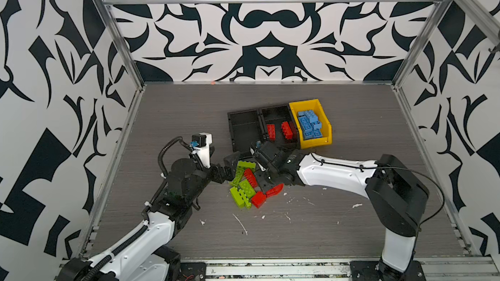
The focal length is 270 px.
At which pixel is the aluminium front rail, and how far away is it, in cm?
(207, 276), 76.4 cm
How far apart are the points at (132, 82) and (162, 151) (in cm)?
78.9
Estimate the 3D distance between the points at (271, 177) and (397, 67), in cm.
84.7
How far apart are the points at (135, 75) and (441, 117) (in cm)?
125.2
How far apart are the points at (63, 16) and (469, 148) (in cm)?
131.1
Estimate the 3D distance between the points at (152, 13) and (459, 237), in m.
1.29
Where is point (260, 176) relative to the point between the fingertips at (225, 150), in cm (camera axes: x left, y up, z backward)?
-10.5, -7.5, 1.8
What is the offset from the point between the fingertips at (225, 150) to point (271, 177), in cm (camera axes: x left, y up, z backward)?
-13.6, -6.8, 6.6
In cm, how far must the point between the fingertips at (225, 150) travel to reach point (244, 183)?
16.7
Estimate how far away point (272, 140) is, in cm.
103.4
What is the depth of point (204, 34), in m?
1.09
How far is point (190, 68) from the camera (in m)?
1.23
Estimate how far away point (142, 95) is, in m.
1.24
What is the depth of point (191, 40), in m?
1.11
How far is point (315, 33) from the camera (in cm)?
109.8
